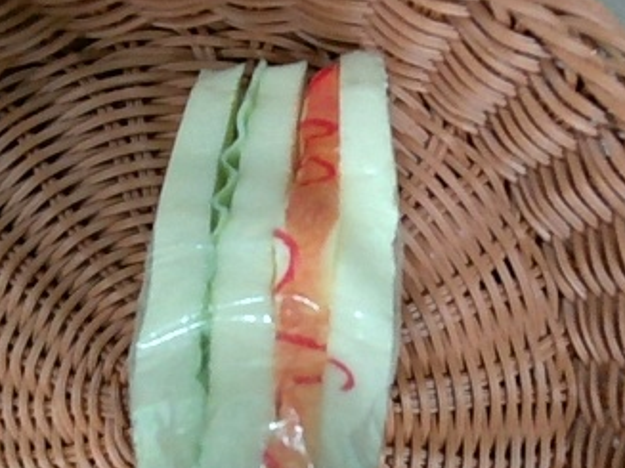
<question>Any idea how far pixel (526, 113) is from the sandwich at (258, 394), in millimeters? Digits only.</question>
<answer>94</answer>
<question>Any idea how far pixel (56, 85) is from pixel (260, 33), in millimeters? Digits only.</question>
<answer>59</answer>
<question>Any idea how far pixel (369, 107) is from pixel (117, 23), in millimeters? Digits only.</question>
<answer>76</answer>
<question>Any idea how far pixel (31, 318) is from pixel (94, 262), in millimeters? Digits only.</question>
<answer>26</answer>
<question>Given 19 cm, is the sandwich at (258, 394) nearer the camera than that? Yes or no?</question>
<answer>yes</answer>
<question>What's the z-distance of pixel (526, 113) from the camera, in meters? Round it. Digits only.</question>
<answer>0.18</answer>
